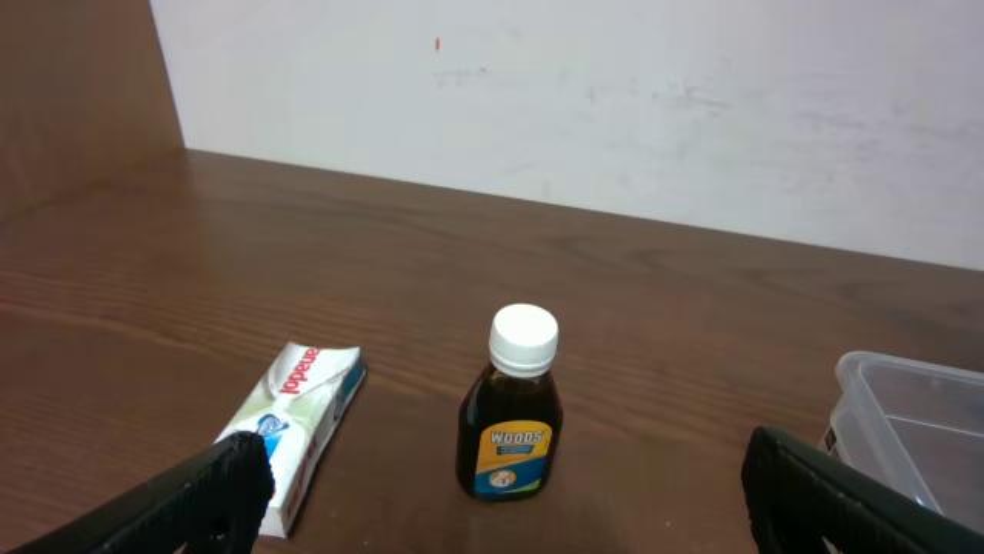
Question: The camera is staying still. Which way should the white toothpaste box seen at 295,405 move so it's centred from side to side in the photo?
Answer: right

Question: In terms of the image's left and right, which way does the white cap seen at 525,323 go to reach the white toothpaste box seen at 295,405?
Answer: left

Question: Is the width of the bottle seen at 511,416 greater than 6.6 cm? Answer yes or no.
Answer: no

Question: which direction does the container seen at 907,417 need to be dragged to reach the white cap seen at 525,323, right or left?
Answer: left

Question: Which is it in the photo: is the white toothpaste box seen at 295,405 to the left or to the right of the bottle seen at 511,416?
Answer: left

